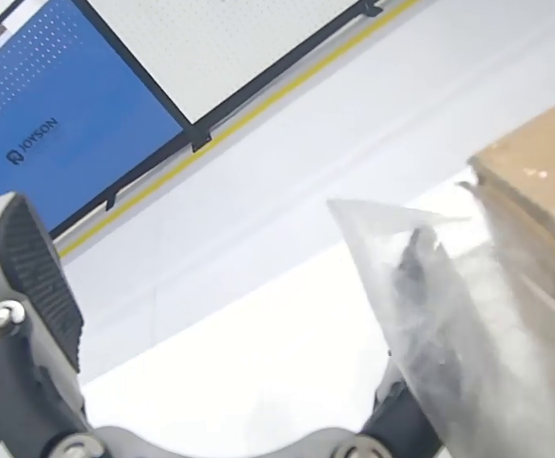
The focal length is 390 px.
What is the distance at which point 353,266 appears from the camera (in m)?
0.292

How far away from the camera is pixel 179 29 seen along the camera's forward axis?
1911 millimetres

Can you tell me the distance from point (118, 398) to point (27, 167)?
2.298m

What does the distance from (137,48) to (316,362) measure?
2096 millimetres

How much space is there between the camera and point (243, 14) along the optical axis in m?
1.949

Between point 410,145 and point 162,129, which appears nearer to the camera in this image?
point 410,145

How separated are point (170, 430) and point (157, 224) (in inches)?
69.22

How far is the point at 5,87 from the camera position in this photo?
5.995 ft

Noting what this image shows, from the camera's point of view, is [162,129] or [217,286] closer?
[217,286]

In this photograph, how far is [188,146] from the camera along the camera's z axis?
2.368 metres

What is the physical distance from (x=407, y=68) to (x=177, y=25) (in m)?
1.145

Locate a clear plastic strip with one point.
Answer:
[472, 345]

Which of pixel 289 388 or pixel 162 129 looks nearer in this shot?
pixel 289 388

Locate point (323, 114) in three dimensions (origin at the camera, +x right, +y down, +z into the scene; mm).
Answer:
(206, -517, 1767)

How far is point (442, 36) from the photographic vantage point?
5.465 feet

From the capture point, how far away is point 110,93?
199.8cm

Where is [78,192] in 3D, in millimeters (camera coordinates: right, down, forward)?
(-1252, -224, 2284)

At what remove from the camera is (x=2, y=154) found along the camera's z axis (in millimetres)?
2021
